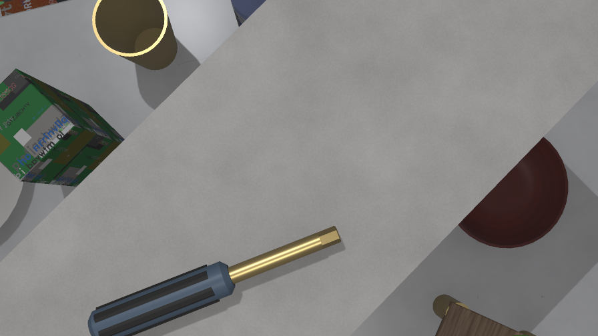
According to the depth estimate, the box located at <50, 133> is 540 millimetres from the camera.
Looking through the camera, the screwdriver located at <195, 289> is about 323 millimetres away.
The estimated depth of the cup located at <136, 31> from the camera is 731 millimetres.
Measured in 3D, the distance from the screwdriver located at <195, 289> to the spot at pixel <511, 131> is 185 millimetres.
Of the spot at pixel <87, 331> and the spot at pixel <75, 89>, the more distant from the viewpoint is the spot at pixel <75, 89>.
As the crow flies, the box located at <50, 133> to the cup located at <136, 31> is 230 millimetres.
